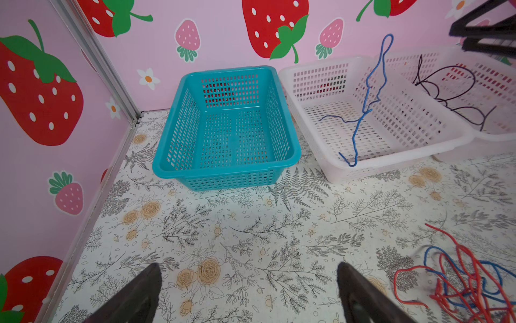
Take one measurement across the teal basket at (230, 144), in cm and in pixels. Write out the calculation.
Real size: about 26.2 cm
Edges: (162, 135), (292, 122)
Size in pixels = sqrt((292 - 162)^2 + (135 - 122)^2) = 131 px
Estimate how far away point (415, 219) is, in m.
0.337
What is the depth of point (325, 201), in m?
0.369
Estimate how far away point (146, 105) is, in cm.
61.8
